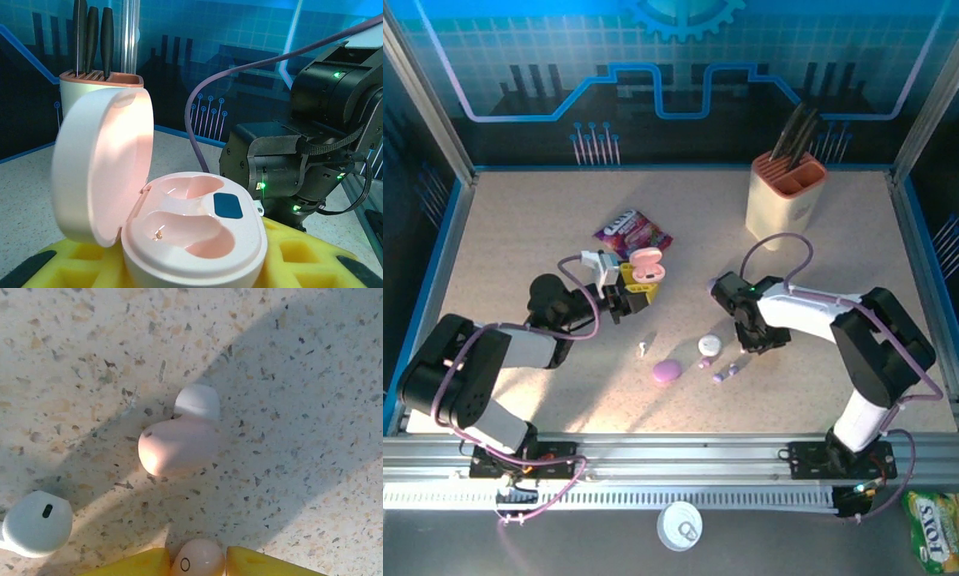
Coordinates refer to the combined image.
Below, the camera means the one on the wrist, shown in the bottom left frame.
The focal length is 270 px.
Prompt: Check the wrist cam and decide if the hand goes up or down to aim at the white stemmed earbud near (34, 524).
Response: up

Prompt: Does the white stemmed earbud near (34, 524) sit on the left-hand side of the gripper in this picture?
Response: Yes.

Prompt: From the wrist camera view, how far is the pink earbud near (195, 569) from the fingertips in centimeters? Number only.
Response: 0.9

